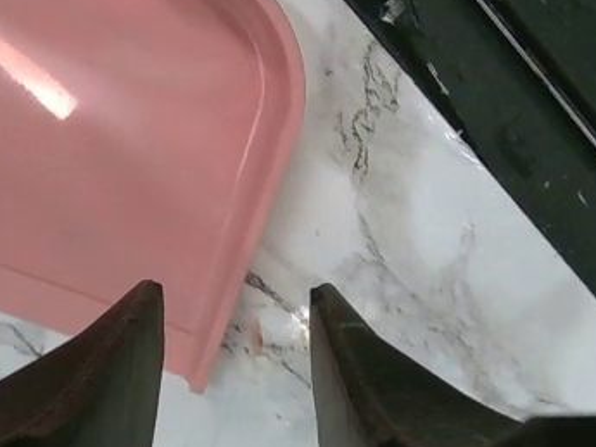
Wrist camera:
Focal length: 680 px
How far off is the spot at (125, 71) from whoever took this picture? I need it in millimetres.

The depth is 200 mm.

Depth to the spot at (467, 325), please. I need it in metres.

The camera is 0.225 m from the spot at (467, 325).

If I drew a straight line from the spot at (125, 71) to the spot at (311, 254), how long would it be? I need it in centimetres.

Roughly 8.0 cm in a straight line.

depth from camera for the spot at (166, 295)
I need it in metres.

That's 0.213 m.

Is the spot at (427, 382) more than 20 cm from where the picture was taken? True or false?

false

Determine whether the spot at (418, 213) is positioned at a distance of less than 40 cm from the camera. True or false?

true

